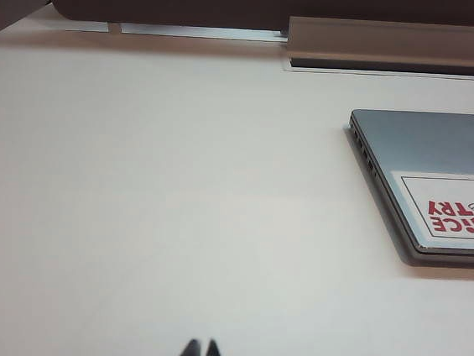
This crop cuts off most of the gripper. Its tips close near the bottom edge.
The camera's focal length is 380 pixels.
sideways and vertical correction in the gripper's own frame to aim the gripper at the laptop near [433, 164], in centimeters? right: 19.3 and down: 6.7
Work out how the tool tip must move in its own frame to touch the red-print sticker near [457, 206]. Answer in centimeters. right: 18.8, down: 7.8 and forward: 21.5
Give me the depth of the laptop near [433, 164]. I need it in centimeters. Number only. 36.9
